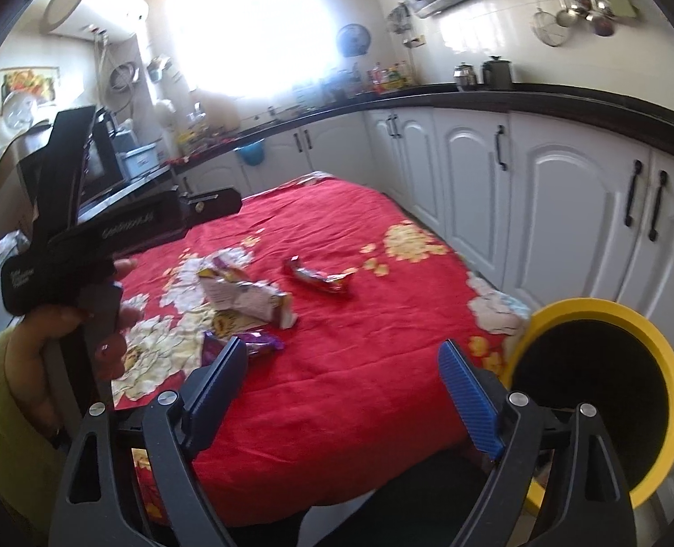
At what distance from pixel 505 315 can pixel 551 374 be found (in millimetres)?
193

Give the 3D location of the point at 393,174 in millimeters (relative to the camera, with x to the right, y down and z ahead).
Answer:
(325, -576, 1506)

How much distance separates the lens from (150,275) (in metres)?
0.485

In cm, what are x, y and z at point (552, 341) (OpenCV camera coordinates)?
(26.8, 8.7, 25.8)

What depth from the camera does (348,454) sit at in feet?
0.557

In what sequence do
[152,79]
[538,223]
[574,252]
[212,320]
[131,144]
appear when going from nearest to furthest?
[212,320]
[574,252]
[538,223]
[131,144]
[152,79]

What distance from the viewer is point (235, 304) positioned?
0.296m

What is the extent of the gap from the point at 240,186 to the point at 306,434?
168.7cm

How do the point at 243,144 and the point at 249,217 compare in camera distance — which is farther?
the point at 243,144

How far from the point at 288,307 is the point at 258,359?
0.065 metres

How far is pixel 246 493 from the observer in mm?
151

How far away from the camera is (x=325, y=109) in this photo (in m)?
1.689

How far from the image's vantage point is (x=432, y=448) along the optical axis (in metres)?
0.189

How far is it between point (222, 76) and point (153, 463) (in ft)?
7.879

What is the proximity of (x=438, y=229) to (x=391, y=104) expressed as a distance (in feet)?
2.063

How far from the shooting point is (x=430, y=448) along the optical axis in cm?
18.8

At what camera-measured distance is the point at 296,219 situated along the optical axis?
503 mm

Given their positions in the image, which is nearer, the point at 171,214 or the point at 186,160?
the point at 171,214

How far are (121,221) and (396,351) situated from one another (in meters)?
0.215

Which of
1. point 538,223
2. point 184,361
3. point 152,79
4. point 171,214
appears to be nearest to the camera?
point 171,214

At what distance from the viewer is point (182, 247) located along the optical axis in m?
0.552

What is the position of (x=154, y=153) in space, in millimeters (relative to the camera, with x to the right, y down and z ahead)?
(-1132, -734, 1297)
